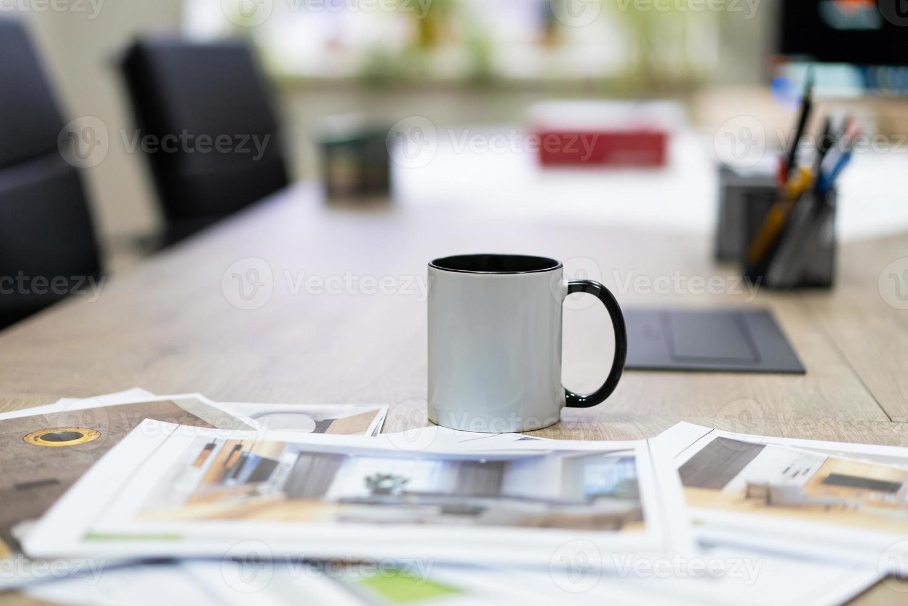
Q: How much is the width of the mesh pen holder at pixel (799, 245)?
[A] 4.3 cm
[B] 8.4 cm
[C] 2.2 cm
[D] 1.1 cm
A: [B] 8.4 cm
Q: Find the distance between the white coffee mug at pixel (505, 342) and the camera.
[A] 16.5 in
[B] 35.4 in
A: [B] 35.4 in
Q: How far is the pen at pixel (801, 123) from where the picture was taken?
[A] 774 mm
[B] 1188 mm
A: [B] 1188 mm
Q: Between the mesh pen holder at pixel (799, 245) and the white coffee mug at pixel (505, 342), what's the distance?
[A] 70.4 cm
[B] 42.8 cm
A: [B] 42.8 cm
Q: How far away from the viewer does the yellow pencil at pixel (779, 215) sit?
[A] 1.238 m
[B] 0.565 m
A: [A] 1.238 m
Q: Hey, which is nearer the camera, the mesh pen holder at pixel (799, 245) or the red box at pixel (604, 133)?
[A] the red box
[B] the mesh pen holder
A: [B] the mesh pen holder
